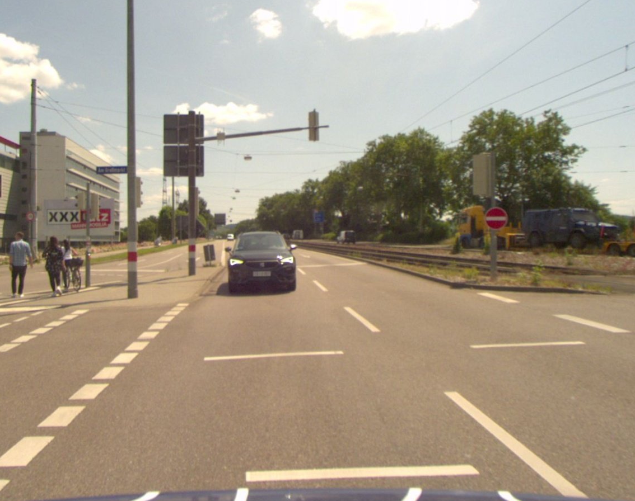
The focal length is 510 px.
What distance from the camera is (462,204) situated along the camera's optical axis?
216ft

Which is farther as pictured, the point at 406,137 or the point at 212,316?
the point at 406,137

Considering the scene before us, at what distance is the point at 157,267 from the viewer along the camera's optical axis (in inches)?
1042

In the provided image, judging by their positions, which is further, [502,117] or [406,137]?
[406,137]

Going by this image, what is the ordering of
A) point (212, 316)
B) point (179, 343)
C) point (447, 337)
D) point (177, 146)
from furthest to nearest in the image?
point (177, 146), point (212, 316), point (447, 337), point (179, 343)

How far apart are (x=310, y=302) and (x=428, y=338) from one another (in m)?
4.67

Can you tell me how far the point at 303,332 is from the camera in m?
8.59

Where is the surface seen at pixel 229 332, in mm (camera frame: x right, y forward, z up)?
(-1525, 8377, -1376)

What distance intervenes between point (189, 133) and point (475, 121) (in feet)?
149

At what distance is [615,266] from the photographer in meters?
23.5

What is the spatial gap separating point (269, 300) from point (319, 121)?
9249mm

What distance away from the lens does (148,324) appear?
933 cm

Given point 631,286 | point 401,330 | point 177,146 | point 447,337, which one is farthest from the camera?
point 177,146

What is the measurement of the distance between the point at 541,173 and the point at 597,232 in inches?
760

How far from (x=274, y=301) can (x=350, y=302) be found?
1836 mm

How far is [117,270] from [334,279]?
13157 millimetres

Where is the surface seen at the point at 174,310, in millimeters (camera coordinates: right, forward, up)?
(-3268, 11115, -1348)

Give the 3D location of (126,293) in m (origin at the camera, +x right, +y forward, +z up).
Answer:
(-5.91, 14.87, -1.31)

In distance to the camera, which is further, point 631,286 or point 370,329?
point 631,286

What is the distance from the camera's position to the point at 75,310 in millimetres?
11263

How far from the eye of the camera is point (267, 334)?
849 cm

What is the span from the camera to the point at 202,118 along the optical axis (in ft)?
62.3

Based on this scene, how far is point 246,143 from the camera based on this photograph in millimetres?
19640
